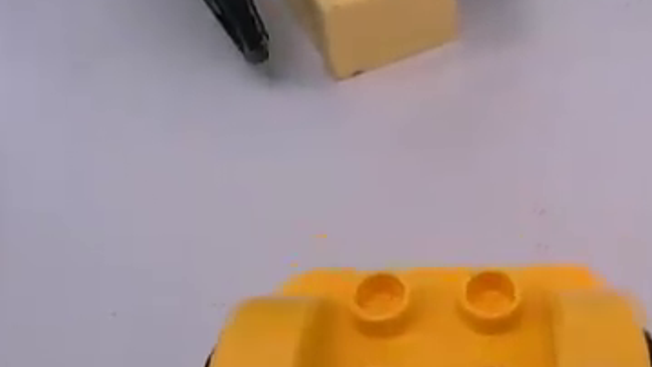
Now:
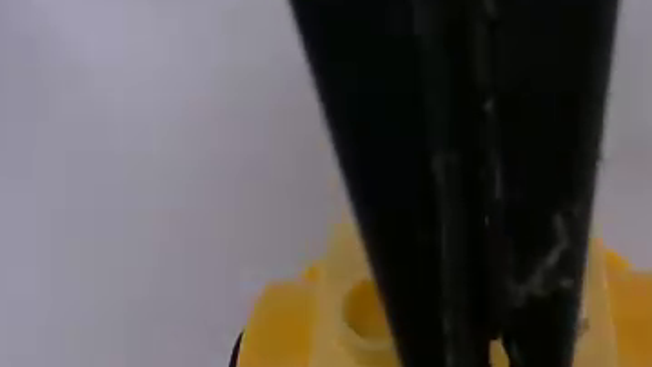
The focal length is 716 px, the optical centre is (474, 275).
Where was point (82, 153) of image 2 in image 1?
out of view
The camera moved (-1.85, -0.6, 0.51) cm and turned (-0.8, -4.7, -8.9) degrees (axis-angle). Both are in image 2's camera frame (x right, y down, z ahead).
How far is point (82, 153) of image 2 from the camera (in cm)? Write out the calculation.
In image 1: out of view, so can't triangulate
Estimated depth ≈ 15.3 cm
